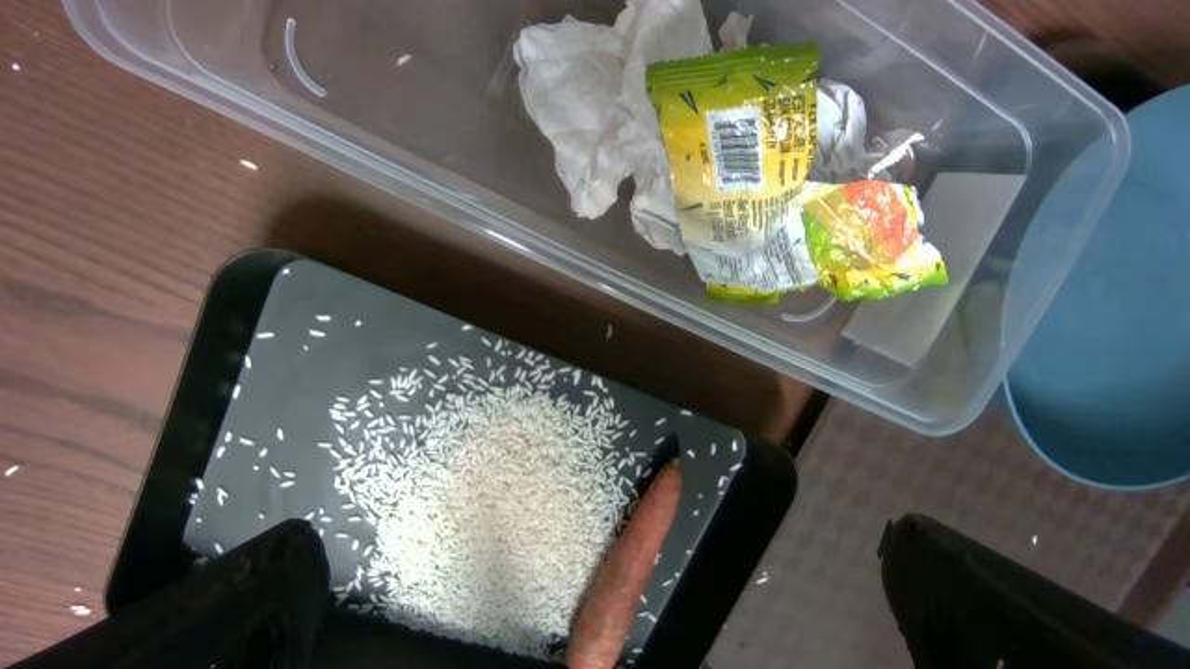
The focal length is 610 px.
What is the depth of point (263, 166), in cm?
25.6
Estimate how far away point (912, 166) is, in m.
0.296
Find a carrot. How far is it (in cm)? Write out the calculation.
Location: (621, 578)
Edges: (607, 558), (650, 575)
Apparent span = √((650 − 607)² + (575 − 558)²) = 46 px
True span ≈ 2.4 cm
Depth = focal length × true span ÷ apparent span = 610 × 2.4 ÷ 46 = 31.8 cm
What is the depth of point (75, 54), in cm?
23.6
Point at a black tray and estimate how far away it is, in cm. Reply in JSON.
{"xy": [274, 287], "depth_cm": 26.6}
